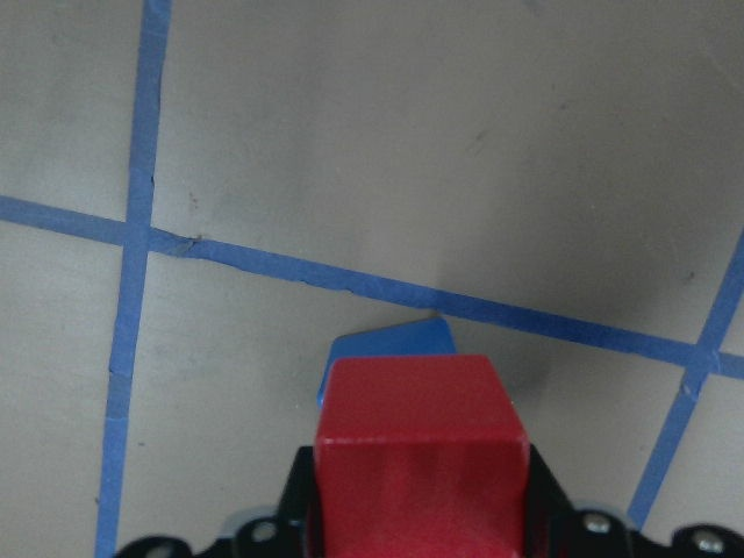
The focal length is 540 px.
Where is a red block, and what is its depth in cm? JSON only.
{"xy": [422, 446], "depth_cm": 12.6}
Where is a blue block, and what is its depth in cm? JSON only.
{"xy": [427, 336], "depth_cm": 20.7}
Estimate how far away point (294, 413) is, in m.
0.236
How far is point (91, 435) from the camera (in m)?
0.241
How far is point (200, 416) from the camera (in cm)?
23.7
